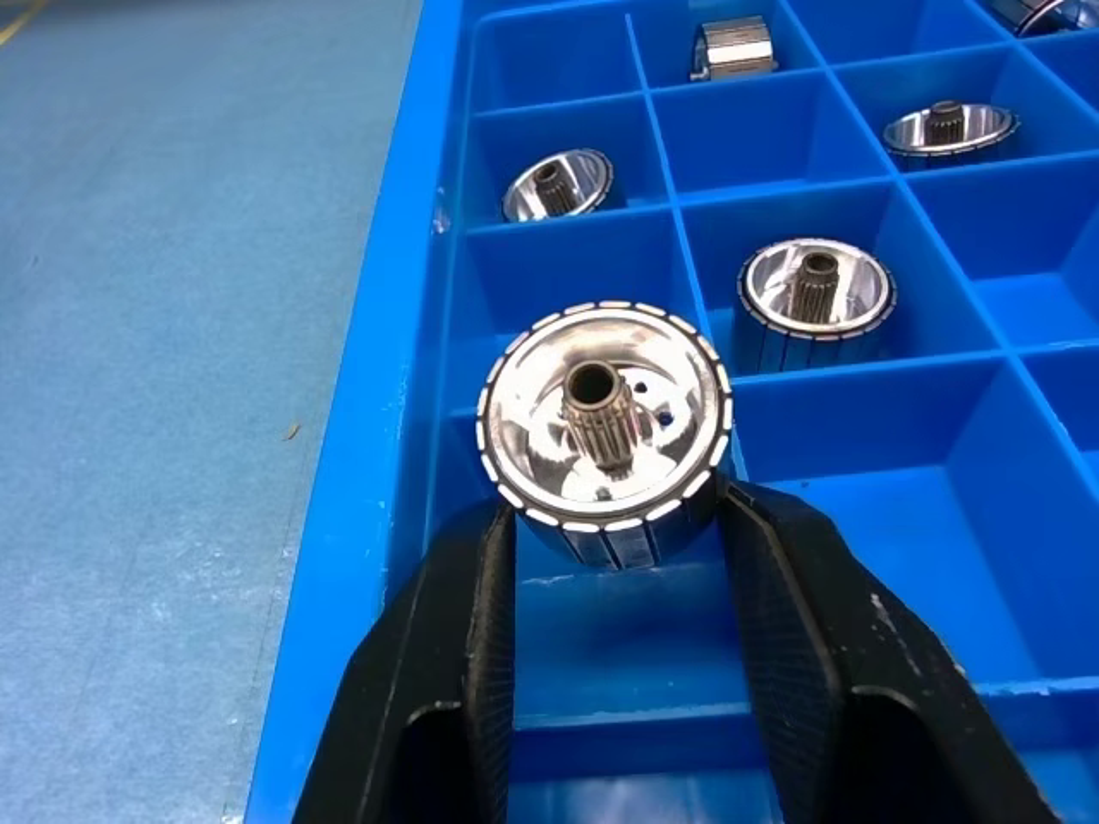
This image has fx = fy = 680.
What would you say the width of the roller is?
3.9 cm

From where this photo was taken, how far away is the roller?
9.7 cm

